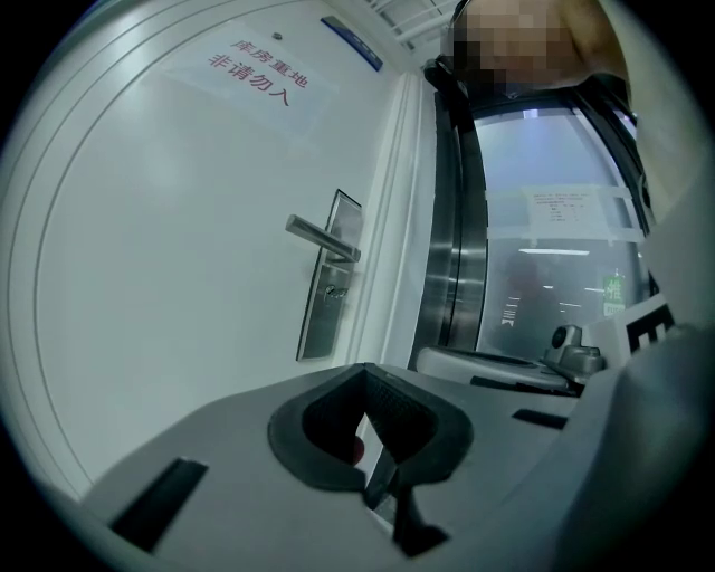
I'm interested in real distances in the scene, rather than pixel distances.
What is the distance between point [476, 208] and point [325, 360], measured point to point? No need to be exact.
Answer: 0.80 meters.
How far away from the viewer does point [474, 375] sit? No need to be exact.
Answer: 0.08 meters.
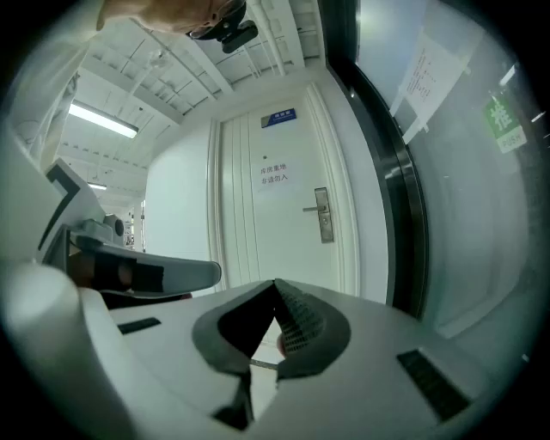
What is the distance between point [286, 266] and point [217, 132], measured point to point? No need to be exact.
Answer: 1.36 meters.
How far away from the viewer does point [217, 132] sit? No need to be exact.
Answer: 1.09 meters.
